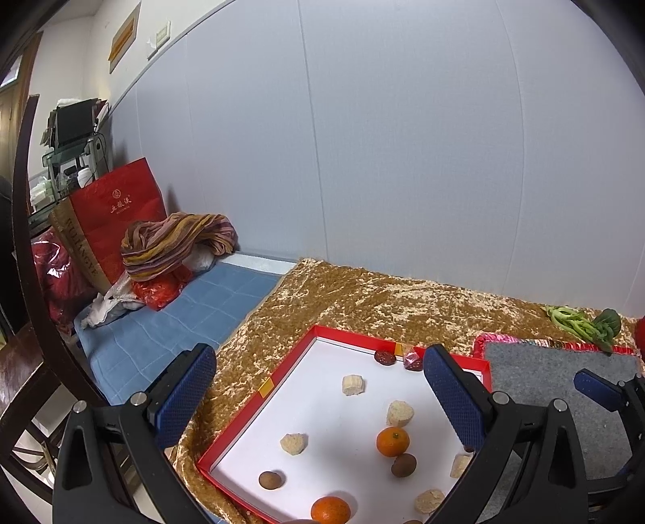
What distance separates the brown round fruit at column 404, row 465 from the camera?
17.2 cm

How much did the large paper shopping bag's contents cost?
Can't tell from the photo

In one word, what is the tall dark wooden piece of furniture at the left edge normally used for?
Sitting

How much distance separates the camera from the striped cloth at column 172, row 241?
51.6 cm

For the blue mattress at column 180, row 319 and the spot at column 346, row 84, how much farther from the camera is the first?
9.9 cm

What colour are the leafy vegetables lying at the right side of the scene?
Green

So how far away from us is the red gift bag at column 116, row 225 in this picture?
51.1 cm

